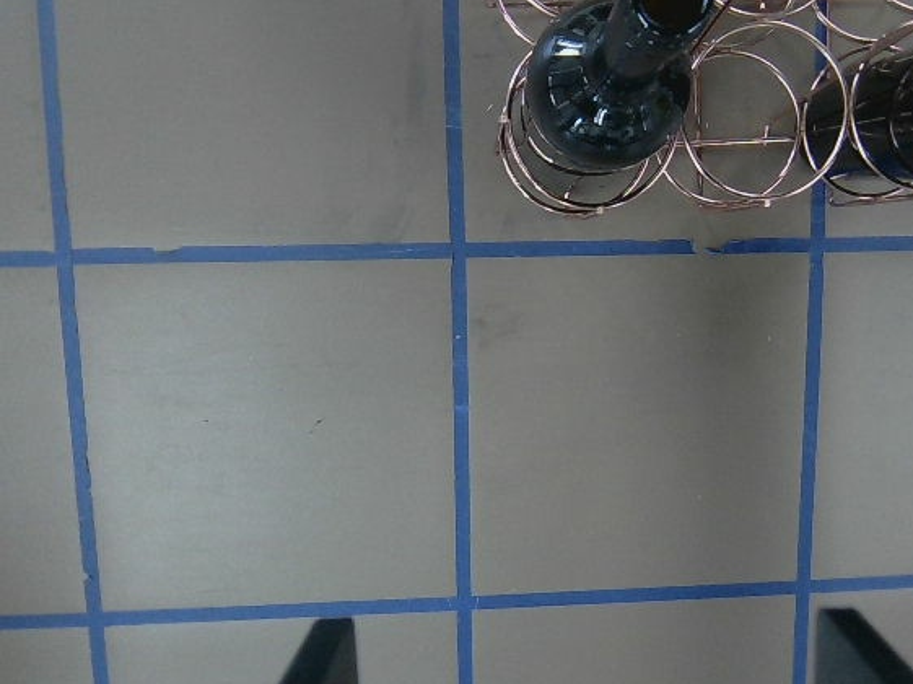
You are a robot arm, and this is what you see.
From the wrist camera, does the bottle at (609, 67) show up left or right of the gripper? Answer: Right.
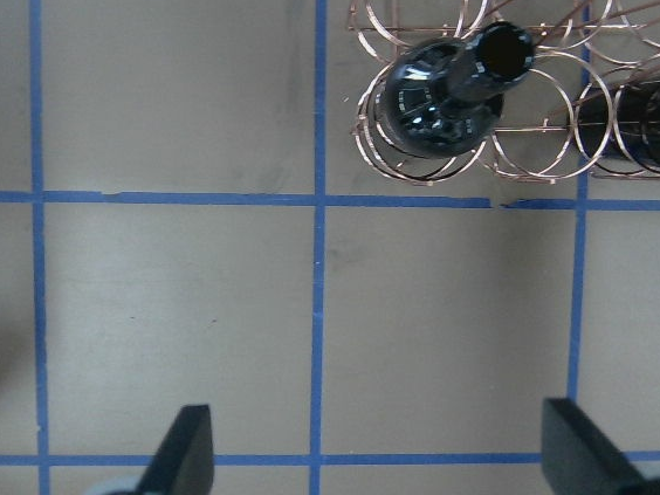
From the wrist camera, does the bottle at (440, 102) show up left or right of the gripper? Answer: Right.
